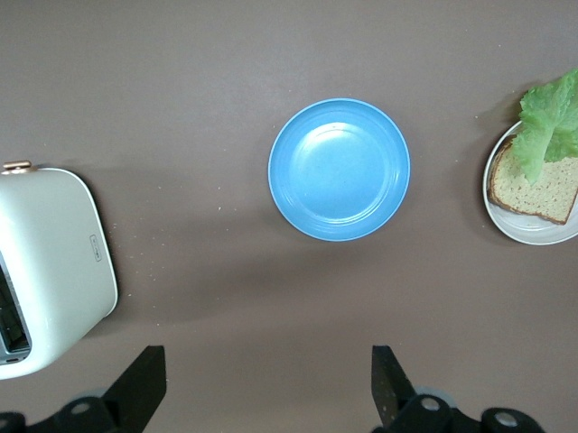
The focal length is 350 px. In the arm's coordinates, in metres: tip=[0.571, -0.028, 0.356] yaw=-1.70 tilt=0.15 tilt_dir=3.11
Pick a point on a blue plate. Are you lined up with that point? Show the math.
Blue plate: pixel (340, 157)
Going straight down, the gripper lands at: (280, 206)
Gap right in the image ≈ 0.086 m
Gap up in the image ≈ 0.066 m
Image right, in the arm's axes = (cos(yaw), sin(yaw)) = (cos(-1.70), sin(-1.70)) = (-0.129, -0.992)
Image up, in the arm's axes = (-sin(yaw), cos(yaw)) = (0.992, -0.129)
Move = gap right × image right + gap up × image up = 0.086 × (-0.129, -0.992) + 0.066 × (0.992, -0.129) = (0.054, -0.094) m
Goal = tip + move = (0.571, -0.028) + (0.054, -0.094) = (0.625, -0.122) m
Distance to move = √(0.054² + (-0.094)²) = 0.108 m
Lined up (within 0.02 m)? 0.108 ≥ 0.02, so no
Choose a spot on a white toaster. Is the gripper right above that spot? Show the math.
White toaster: pixel (59, 290)
Going straight down, the gripper lands at: (280, 206)
Gap right in the image ≈ -0.252 m
Gap up in the image ≈ -0.067 m
Image right, in the arm's axes = (cos(yaw), sin(yaw)) = (cos(-1.70), sin(-1.70)) = (-0.129, -0.992)
Image up, in the arm's axes = (-sin(yaw), cos(yaw)) = (0.992, -0.129)
Move = gap right × image right + gap up × image up = -0.252 × (-0.129, -0.992) + (-0.067) × (0.992, -0.129) = (-0.034, 0.259) m
Goal = tip + move = (0.571, -0.028) + (-0.034, 0.259) = (0.537, 0.231) m
Distance to move = √((-0.034)² + 0.259²) = 0.261 m
Lined up (within 0.02 m)? 0.261 ≥ 0.02, so no
